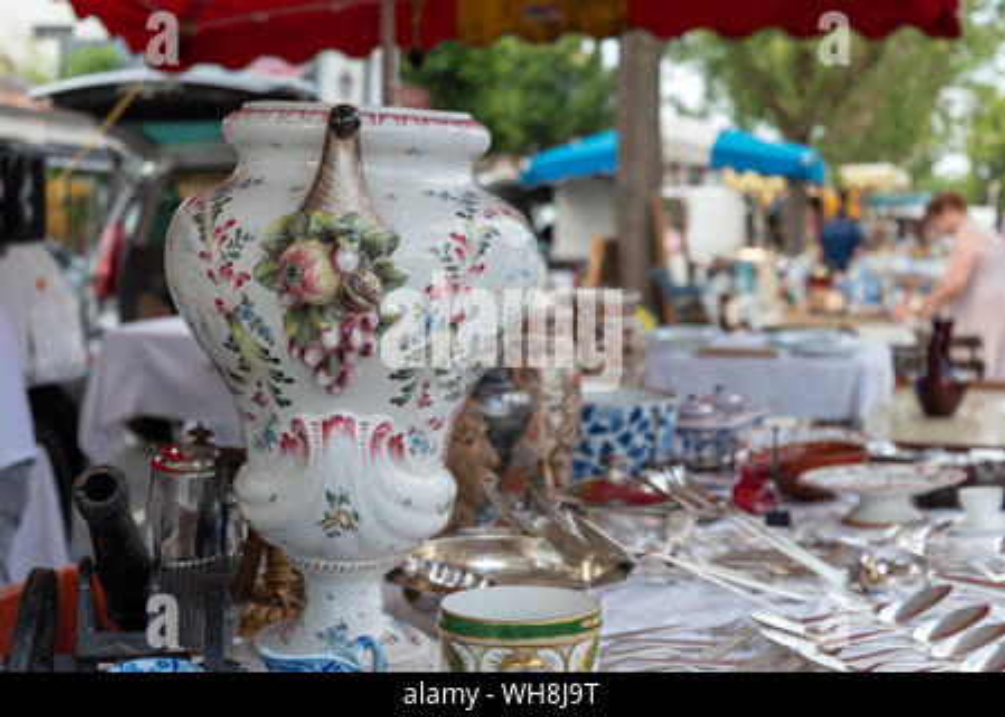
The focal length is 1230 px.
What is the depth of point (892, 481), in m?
1.907
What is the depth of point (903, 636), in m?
1.301
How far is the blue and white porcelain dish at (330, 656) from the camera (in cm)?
111.8
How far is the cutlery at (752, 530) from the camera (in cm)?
160.8
